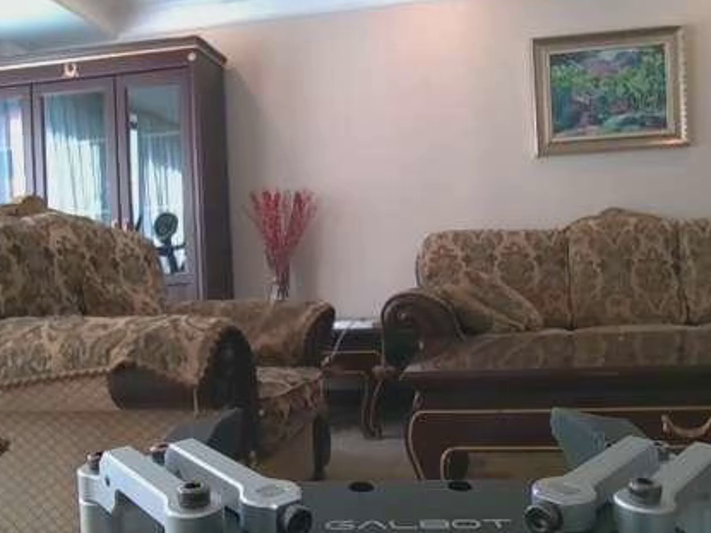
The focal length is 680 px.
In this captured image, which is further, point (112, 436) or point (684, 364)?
point (112, 436)

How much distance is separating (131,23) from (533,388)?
3583 millimetres

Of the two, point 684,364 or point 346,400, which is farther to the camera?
point 346,400

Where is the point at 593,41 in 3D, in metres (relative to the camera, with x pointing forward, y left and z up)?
(3.611, -1.281, 1.207)

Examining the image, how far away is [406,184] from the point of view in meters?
3.814

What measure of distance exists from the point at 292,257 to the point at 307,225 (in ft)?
0.688

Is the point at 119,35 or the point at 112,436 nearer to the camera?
the point at 112,436

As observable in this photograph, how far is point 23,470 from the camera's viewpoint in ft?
5.517

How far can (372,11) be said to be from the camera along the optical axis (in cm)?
385.5

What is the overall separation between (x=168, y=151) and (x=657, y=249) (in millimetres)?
2584

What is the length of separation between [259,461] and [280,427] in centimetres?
11.1

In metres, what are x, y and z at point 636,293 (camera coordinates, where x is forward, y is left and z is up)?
(3.255, -1.362, -0.134)

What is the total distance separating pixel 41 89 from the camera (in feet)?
12.453

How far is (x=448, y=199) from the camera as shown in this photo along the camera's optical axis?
3770mm

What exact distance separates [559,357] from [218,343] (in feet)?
2.891

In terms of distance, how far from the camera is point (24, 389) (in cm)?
155.2

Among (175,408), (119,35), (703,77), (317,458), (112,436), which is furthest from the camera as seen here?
(119,35)

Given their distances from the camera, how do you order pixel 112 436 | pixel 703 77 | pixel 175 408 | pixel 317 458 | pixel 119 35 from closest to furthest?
pixel 175 408 < pixel 112 436 < pixel 317 458 < pixel 703 77 < pixel 119 35

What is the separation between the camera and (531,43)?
12.071 ft

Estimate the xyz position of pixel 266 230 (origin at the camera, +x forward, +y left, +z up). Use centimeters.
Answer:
(374.7, 49.3, 19.8)

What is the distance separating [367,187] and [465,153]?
1.901ft

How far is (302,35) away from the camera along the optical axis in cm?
393.5

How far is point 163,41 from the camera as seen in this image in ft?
11.799
